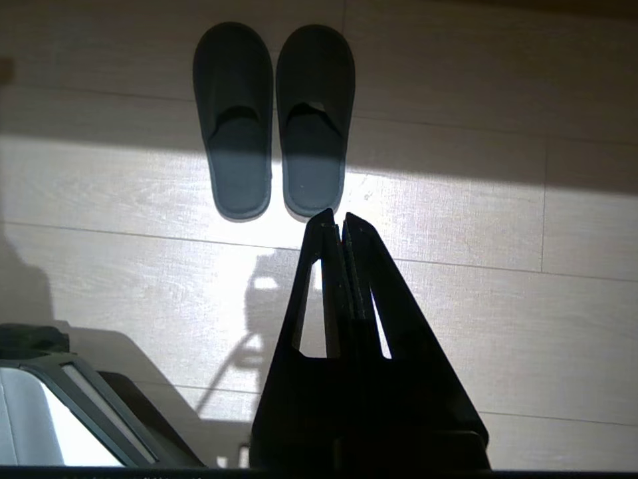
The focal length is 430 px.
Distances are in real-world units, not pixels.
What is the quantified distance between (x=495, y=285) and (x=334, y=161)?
0.919ft

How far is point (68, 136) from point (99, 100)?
0.07m

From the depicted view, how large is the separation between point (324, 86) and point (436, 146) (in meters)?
0.18

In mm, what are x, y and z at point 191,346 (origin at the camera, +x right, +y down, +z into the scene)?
(-173, 144, 569)

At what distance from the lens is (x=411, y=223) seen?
599 millimetres

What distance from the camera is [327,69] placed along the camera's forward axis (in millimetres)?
569

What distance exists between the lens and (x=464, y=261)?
59.8cm

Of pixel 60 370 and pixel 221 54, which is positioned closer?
pixel 60 370

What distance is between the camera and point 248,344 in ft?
1.88

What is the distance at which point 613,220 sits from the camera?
2.012 ft

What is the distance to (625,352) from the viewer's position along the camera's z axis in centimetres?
59.8

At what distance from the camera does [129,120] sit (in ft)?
1.94

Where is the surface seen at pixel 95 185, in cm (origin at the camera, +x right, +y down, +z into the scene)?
(-31.0, -7.4, 58.1)

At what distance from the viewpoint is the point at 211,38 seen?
58.5 centimetres

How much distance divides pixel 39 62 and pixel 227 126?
288 millimetres

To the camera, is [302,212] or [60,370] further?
[302,212]

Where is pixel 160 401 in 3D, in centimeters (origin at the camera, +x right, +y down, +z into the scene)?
(-21.2, 21.6, 56.0)

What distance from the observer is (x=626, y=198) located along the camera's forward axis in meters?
0.62

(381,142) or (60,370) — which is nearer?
(60,370)

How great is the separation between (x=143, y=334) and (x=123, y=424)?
0.21 metres

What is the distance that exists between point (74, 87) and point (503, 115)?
24.05 inches
